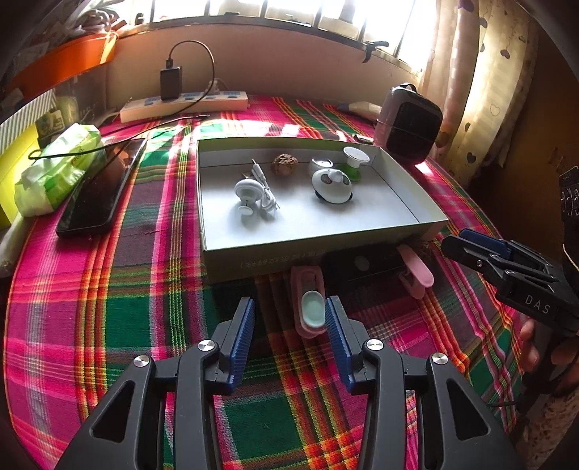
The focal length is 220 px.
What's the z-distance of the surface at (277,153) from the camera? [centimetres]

23.8 cm.

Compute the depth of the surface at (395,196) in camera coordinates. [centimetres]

26.1 cm.

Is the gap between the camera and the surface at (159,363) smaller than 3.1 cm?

No.

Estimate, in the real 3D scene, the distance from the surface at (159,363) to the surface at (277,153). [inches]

9.1 in.

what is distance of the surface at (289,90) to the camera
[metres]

0.486 m.

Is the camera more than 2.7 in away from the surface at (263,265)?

Yes.

